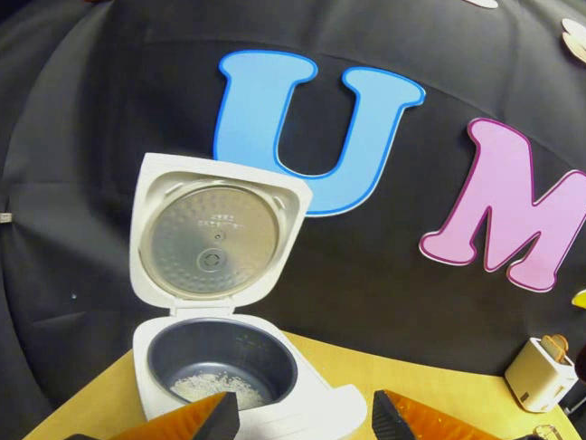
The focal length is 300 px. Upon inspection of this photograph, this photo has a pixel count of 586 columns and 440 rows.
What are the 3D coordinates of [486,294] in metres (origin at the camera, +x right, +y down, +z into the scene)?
(0.400, 0.159, 0.483)

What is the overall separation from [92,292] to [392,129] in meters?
0.762

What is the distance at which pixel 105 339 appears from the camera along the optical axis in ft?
1.966

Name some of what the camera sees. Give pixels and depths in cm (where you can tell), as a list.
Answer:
- rice cooker [236,387]
- toaster [540,375]: 41.4 cm

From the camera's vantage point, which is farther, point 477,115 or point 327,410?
point 477,115

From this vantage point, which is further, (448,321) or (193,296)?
(448,321)

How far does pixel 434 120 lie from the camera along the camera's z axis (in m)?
0.406

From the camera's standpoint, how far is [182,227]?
366 mm

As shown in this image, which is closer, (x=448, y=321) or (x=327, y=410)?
(x=327, y=410)

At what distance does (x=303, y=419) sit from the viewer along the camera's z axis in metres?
0.212

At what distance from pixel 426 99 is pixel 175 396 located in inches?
22.73

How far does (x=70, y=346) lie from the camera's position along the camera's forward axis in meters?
0.520

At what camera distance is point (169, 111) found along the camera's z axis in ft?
1.565

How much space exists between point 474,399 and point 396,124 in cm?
70.9

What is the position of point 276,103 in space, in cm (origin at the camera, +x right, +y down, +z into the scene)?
(-2.9, -21.9, 44.4)

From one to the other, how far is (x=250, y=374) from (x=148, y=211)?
13.24 inches

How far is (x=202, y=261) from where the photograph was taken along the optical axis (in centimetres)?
40.3

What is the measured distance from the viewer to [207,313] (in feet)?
1.400
